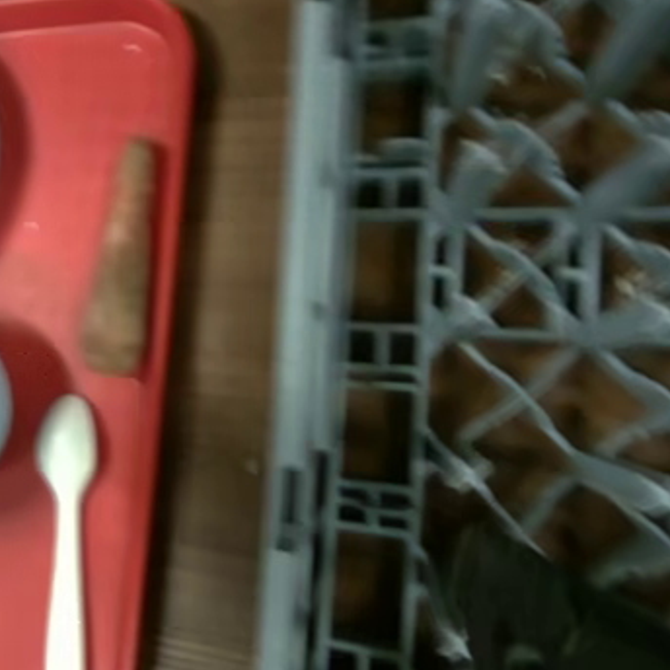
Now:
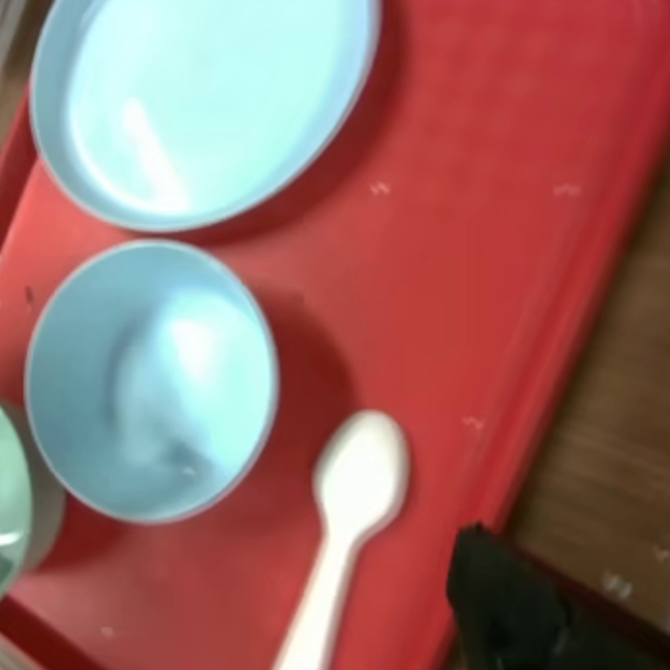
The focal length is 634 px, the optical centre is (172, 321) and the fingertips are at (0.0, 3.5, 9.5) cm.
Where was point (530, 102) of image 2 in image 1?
[112, 135]
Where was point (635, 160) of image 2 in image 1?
[171, 159]
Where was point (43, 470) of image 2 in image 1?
out of view
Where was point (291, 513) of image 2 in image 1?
[30, 495]
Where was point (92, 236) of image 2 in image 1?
out of view
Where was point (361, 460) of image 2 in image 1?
[65, 435]
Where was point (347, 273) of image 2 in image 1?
[27, 294]
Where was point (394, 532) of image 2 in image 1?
[101, 482]
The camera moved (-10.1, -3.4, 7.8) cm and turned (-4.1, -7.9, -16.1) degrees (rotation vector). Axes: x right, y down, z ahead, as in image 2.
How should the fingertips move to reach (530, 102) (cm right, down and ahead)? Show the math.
In image 1: (112, 135)
Lens distortion: small
Without the rotation = (112, 135) rotated by (4.1, 7.9, 16.1) degrees = (260, 87)
Disparity in x = 260 - 530 = -270 px
Pixels from centre = 260 - 172 = 88 px
Depth = (focal length * move right - pixels from centre * move ahead) / disparity = (634 * (-10.1) - 88 * 7.8) / (-270) = (-6403.4 - 686.4) / (-270) = -7089.8 / (-270) = 26.3 cm
Right of the camera ~ 15.0 cm
Down from the camera ~ -9.2 cm
From the fingertips = (right, down, depth) - fingertips = (15.0, -9.2, 26.3) - (0.0, 3.5, 9.5) = (15.0, -12.7, 16.8) cm
Between the fingers? no
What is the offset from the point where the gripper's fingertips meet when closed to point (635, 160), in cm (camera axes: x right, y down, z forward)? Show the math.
In image 1: (171, 159)
Lens distortion: small
Without the rotation = (171, 159) rotated by (4.1, 7.9, 16.1) degrees = (312, 126)
Disparity in x = 312 - 635 = -323 px
Pixels from centre = 312 - 172 = 140 px
Depth = (focal length * move right - pixels from centre * move ahead) / disparity = (634 * (-10.1) - 140 * 7.8) / (-323) = (-6403.4 - 1092) / (-323) = -7495.4 / (-323) = 23.2 cm
Right of the camera ~ 17.2 cm
Down from the camera ~ -6.0 cm
From the fingertips = (right, down, depth) - fingertips = (17.2, -6.0, 23.2) - (0.0, 3.5, 9.5) = (17.2, -9.5, 13.7) cm
Between the fingers? no
